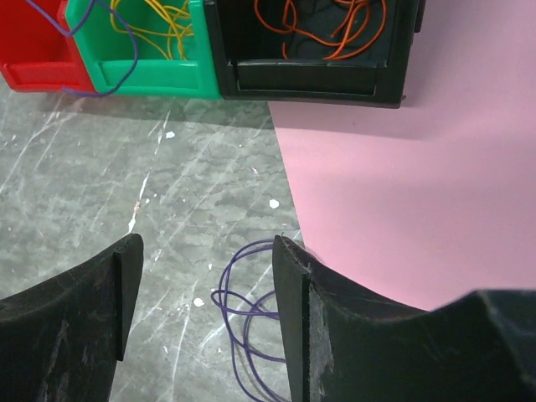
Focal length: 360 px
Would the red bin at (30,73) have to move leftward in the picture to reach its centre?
No.

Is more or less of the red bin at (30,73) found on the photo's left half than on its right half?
More.

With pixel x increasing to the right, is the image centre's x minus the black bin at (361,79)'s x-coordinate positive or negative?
Negative.

